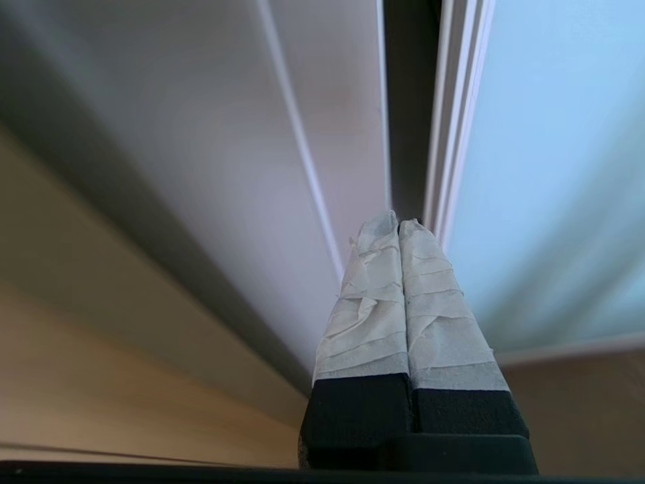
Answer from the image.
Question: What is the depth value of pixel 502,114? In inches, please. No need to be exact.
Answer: Approximately 11 inches.

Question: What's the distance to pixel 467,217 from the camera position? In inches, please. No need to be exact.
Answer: Approximately 15 inches.

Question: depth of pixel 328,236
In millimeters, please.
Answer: Approximately 349 millimeters.

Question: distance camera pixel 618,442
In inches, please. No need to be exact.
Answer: Approximately 33 inches.

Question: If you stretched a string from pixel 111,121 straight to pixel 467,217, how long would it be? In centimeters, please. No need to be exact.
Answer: Approximately 29 centimeters.

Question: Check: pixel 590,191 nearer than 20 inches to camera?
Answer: Yep.

